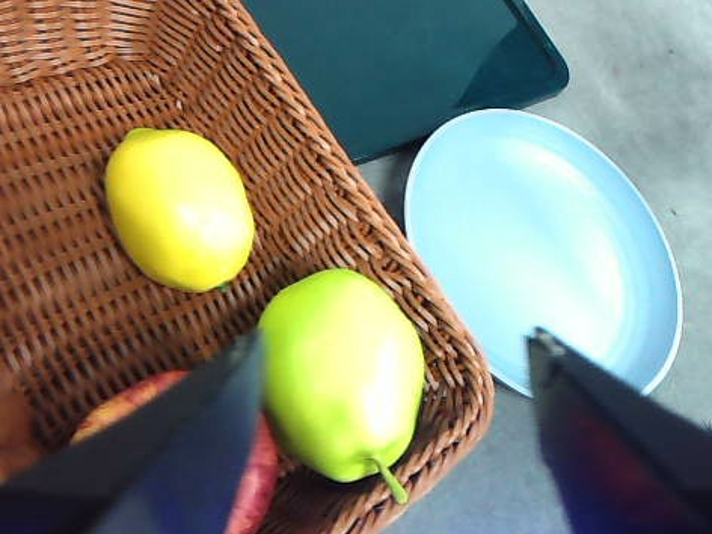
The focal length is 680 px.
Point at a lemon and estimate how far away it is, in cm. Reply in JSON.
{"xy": [178, 210], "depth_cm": 28.7}
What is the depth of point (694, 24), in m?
0.681
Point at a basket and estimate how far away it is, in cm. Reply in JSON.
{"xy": [11, 17], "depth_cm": 32.1}
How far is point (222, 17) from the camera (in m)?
0.352
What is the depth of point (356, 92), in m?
0.440
